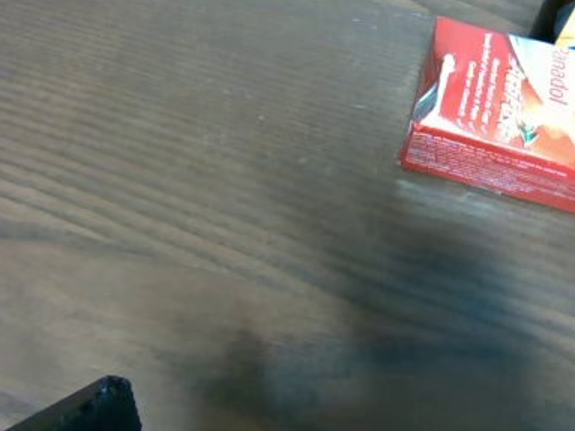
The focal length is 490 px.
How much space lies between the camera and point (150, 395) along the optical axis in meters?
0.178

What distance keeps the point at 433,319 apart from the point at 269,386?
6.7 centimetres

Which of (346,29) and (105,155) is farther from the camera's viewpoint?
(346,29)

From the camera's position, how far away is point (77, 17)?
27.7 centimetres

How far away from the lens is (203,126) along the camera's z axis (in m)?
0.236

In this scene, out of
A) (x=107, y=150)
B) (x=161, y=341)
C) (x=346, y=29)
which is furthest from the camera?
(x=346, y=29)

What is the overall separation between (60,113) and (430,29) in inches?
7.58

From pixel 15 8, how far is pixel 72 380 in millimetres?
206

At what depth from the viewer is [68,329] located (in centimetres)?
19.3

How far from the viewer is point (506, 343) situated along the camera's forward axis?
0.580 ft

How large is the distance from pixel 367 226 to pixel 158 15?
0.546 feet

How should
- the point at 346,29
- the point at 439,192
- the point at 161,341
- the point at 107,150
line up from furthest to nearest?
1. the point at 346,29
2. the point at 107,150
3. the point at 439,192
4. the point at 161,341

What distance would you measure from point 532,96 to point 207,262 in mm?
151

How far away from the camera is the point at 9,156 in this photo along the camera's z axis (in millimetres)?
233

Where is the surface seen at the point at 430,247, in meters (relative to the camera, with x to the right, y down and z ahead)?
(0.060, 0.013, 0.199)

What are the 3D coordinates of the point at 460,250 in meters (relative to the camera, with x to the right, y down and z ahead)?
(0.073, 0.015, 0.197)

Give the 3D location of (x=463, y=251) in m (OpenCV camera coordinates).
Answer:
(0.074, 0.015, 0.197)

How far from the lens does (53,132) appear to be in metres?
0.239

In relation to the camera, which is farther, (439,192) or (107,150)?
(107,150)

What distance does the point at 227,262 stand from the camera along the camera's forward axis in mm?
202

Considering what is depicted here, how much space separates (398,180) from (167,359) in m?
0.120

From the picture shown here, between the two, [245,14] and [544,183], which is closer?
[544,183]

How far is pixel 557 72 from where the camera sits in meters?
0.199
